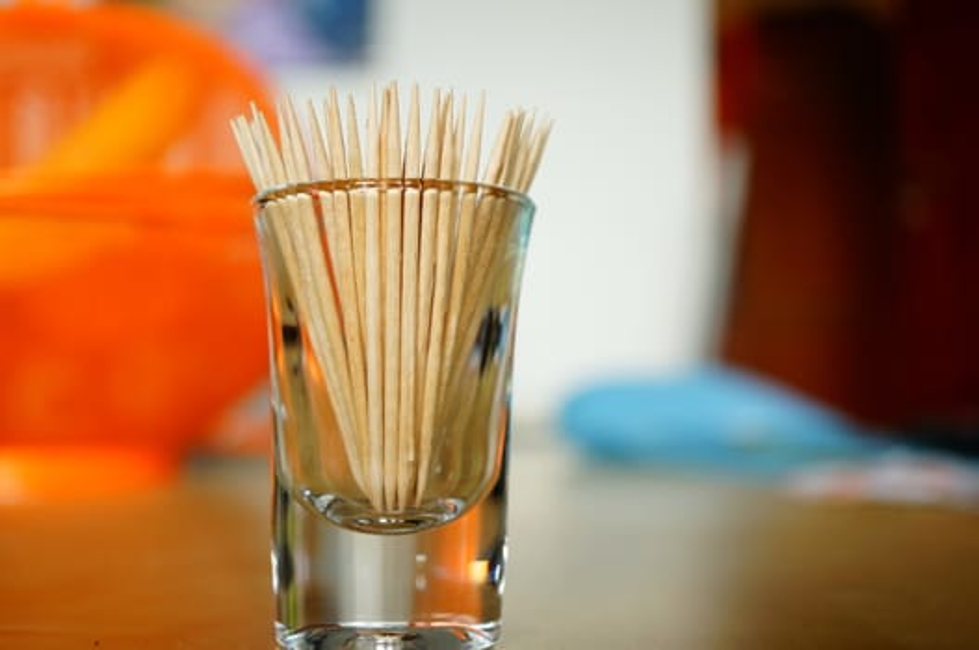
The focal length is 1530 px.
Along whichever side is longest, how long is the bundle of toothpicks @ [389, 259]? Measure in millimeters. Maybe 65 mm.
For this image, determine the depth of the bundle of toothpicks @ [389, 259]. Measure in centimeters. Depth: 23.3 cm.
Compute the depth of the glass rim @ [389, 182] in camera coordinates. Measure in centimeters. The depth is 23.2 cm.
